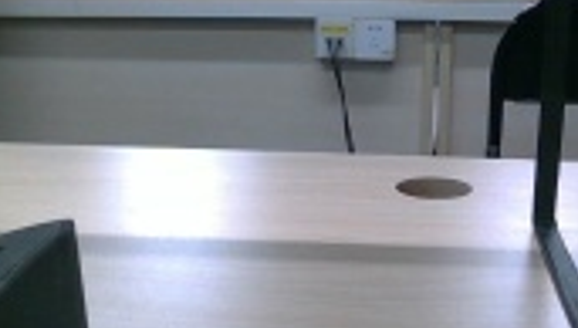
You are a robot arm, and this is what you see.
Find the real distance, not the image one, between the spot at [299, 126] and the spot at [38, 103]. Report lengths in m. A rough figure will do.
Answer: 0.6
In this picture, how far from the camera is the spot at [373, 45] in m? A rough figure will do.
Answer: 1.6
What is the depth value of the spot at [420, 136] in m? A rough figure will do.
Answer: 1.6
From the camera's point of view, is the spot at [234, 79] more than 0.7 metres away? Return a boolean.
Answer: True
what is distance of the spot at [82, 76] to the camera
Report lengths in m. A rough figure will do.
Answer: 1.8
Find the depth of the spot at [309, 147]. Report lengths in m. A rough figure will do.
Answer: 1.7
depth of the spot at [38, 103]
Report lengths in m. A rough figure will do.
Answer: 1.8
